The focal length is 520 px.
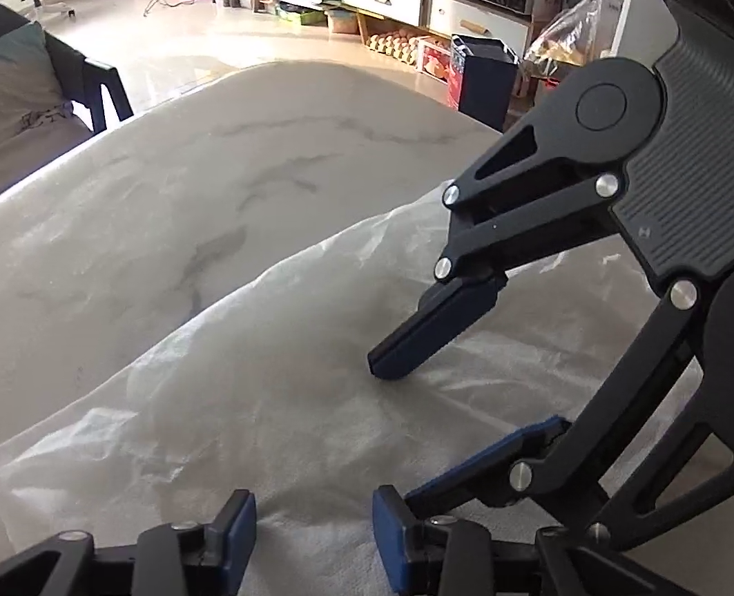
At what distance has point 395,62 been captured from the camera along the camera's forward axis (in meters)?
2.331

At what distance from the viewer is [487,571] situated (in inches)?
3.18

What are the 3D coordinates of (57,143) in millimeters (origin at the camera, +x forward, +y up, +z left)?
(735, 283, 509)

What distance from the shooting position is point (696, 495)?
88 millimetres

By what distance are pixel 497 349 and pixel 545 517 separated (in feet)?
0.230

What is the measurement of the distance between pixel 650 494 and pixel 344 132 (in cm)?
28.0

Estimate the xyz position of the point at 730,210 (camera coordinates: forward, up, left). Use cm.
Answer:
(10.2, 2.5, -8.9)

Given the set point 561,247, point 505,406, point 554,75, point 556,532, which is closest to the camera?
point 556,532

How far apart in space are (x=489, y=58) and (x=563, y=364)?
1.768m

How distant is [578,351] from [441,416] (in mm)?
72

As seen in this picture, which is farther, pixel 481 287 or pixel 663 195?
pixel 481 287

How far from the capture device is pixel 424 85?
6.973 ft

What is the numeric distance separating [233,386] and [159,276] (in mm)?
80

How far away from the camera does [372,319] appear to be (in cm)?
20.9

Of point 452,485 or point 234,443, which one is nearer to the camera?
point 452,485

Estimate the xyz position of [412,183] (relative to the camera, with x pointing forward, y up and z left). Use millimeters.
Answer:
(288, 65, -26)

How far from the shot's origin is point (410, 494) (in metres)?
0.152

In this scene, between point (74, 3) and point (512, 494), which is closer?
point (512, 494)

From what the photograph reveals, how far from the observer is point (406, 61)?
2313 mm

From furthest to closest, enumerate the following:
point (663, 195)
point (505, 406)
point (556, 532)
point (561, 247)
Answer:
1. point (505, 406)
2. point (561, 247)
3. point (663, 195)
4. point (556, 532)

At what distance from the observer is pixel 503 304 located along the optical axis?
0.219 m

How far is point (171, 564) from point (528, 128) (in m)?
0.160

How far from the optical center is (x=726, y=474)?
85 mm
